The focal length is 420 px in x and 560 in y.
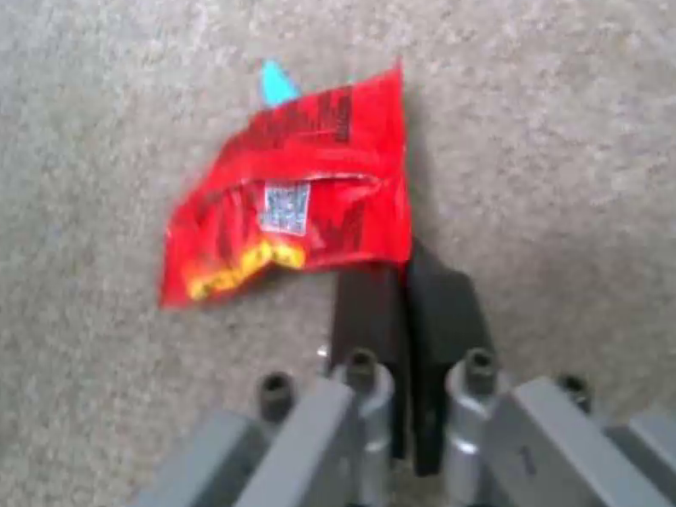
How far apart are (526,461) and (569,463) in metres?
0.011

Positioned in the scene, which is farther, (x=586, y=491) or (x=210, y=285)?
(x=210, y=285)

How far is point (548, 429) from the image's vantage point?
0.226 feet

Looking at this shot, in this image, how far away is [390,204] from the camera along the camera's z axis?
0.129 m

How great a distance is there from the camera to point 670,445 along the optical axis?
0.221 feet

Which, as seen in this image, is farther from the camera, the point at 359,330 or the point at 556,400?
the point at 359,330

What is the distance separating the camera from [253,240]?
0.454 feet

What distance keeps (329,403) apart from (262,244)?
0.219 feet

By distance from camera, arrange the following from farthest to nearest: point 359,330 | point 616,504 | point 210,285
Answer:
1. point 210,285
2. point 359,330
3. point 616,504

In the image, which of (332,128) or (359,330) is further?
(332,128)

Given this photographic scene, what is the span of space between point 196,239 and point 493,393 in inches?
4.09

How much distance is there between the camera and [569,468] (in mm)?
63

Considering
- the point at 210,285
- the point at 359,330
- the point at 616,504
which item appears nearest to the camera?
the point at 616,504

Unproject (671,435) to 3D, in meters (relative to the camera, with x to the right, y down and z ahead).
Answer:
(0.059, 0.024, 0.069)

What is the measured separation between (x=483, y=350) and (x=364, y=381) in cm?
2.9

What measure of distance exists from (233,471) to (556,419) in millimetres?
58

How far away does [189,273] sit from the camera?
144 millimetres

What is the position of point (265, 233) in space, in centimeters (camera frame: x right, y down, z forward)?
(-2.4, -0.5, 13.7)

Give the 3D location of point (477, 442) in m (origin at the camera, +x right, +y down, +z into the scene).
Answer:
(0.030, 0.031, 0.087)

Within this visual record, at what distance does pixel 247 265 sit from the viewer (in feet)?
0.458

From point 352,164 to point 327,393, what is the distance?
68mm

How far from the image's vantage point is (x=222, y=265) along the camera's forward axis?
141 mm

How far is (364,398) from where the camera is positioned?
0.089 metres
